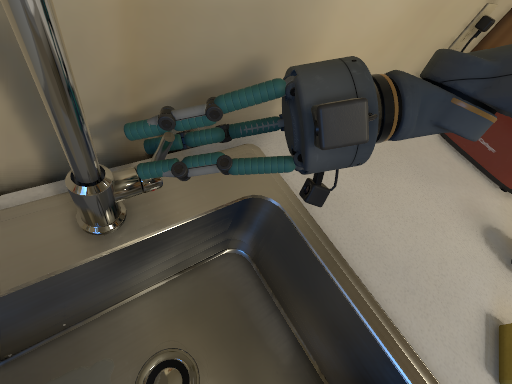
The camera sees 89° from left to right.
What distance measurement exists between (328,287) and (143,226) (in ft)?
0.883

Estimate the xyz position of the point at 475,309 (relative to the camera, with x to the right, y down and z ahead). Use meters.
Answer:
(0.344, 0.184, 0.410)

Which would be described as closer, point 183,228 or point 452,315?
point 183,228

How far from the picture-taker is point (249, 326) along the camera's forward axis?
46.1cm

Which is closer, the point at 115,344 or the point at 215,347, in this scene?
the point at 115,344

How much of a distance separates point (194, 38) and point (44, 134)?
20.1 centimetres

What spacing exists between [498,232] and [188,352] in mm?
643

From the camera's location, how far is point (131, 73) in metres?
0.293

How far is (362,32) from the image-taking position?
46.4 centimetres

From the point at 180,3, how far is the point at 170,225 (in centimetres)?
24.9

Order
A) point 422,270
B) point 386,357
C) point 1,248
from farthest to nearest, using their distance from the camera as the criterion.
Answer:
point 422,270, point 386,357, point 1,248

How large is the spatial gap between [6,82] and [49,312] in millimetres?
267

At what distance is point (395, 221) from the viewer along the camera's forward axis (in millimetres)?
471

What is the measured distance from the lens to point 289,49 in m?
0.399

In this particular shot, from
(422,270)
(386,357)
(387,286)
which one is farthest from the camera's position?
(422,270)

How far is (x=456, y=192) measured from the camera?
0.578m

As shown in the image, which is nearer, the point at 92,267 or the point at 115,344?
the point at 92,267

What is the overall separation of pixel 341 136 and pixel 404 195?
41.1 cm

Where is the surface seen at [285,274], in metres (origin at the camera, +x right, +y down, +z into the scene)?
(0.051, 0.143, 0.455)

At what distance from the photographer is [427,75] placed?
0.784 ft

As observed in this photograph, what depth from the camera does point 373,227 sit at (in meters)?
0.447

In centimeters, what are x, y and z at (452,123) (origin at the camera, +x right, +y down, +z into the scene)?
(17.0, -5.9, 22.7)

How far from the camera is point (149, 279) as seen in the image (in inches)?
16.78
